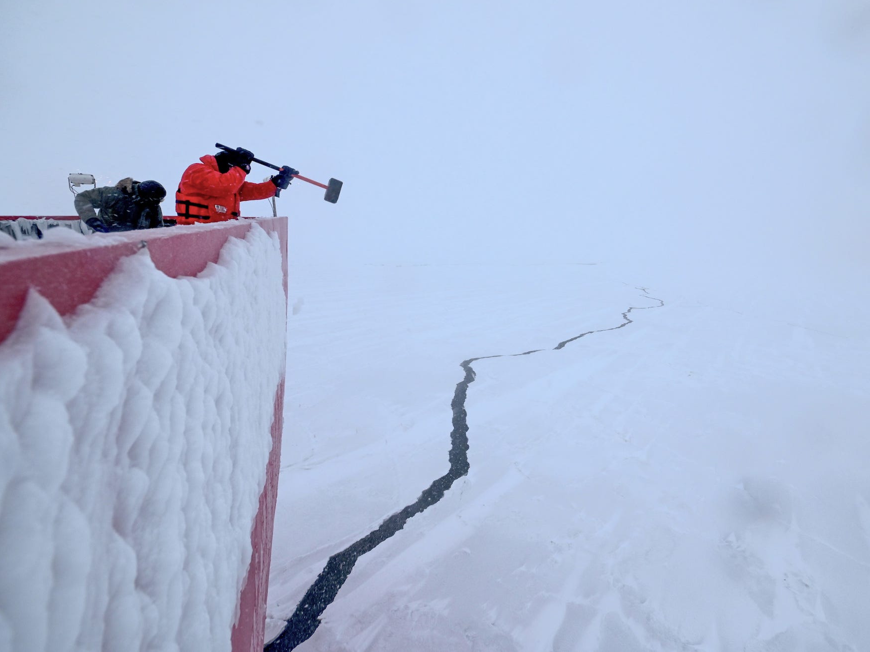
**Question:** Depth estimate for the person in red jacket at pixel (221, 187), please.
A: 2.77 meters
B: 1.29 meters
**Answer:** A

